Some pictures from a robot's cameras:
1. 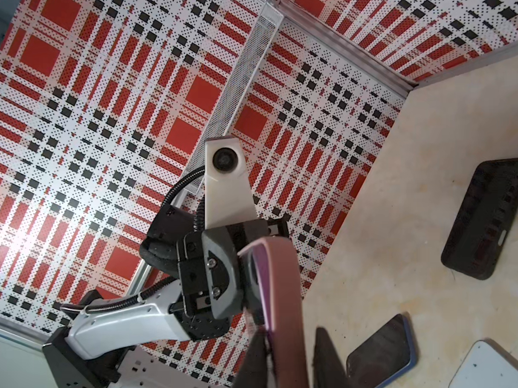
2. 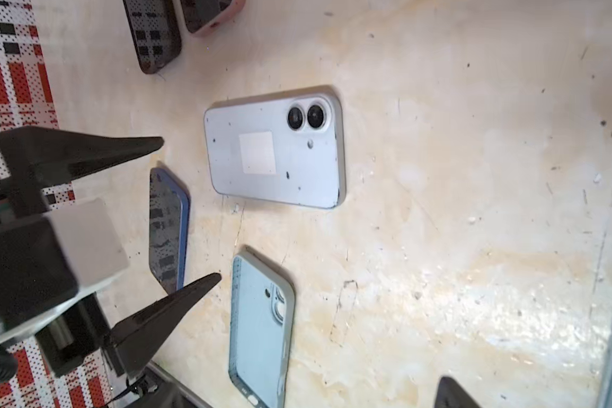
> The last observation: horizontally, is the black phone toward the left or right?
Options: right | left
left
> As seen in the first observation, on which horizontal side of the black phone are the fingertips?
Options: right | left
left
